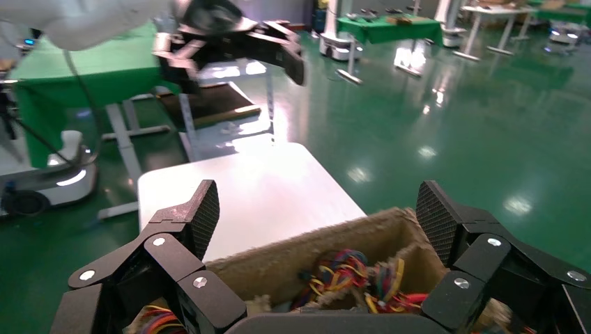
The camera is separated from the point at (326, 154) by 2.45 m.
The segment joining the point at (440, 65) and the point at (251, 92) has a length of 2.73 m.
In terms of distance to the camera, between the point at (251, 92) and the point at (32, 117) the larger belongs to the point at (251, 92).
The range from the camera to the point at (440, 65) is 4.29 m.
